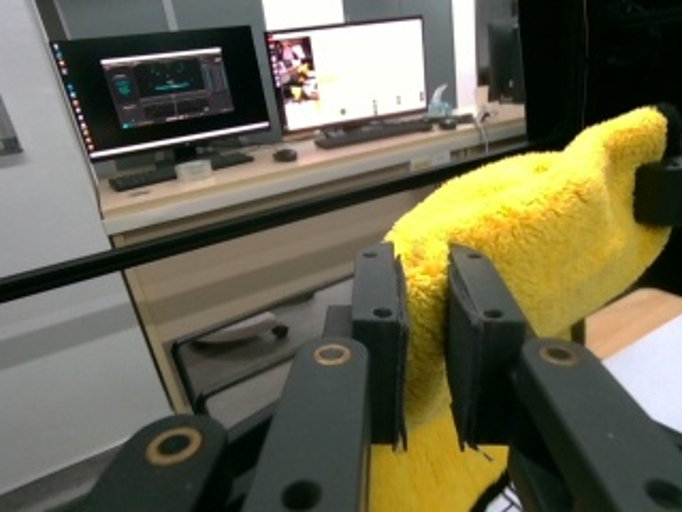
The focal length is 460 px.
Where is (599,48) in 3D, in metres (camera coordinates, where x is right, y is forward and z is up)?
(0.772, 1.322, 0.620)

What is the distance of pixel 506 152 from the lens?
4.552 ft

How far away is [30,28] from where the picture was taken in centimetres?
102.6

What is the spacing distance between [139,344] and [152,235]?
1.023ft

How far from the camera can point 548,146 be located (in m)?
1.431

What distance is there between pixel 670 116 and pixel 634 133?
13mm

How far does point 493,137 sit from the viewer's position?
1687mm

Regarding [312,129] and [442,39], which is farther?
[442,39]

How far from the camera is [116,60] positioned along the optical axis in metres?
1.464

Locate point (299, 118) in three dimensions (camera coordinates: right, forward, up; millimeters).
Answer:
(-150, 1721, 507)

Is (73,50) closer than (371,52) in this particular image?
Yes

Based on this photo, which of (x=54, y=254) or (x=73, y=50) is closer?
(x=54, y=254)

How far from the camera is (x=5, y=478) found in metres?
1.253

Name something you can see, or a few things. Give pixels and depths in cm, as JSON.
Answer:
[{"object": "yellow towel", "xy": [538, 233], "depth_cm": 11.3}]

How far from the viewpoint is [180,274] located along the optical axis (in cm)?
134.7

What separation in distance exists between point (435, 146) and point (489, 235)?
156.0 centimetres

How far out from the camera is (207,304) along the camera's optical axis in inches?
55.49

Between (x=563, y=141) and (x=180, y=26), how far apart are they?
4.595 ft
